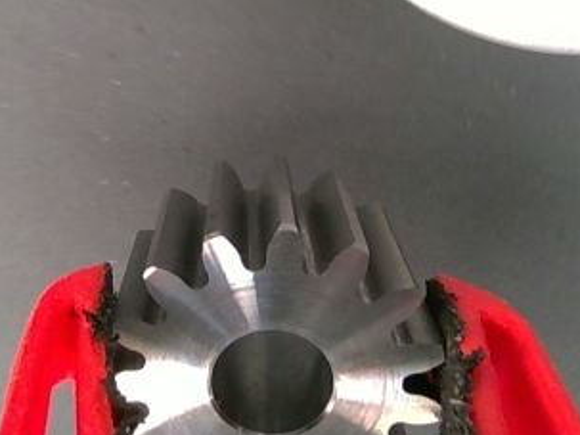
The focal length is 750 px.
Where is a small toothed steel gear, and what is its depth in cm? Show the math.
Location: (272, 317)
Opposite edges: (121, 341), (439, 341)
Apparent size = 439 - 121 = 318 px
Actual size: about 3.7 cm
Distance = focal length * actual size / apparent size = 750 * 3.7 / 318 = 8.7 cm
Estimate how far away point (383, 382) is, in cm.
8.7
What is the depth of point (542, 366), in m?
0.077
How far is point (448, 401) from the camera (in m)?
0.081
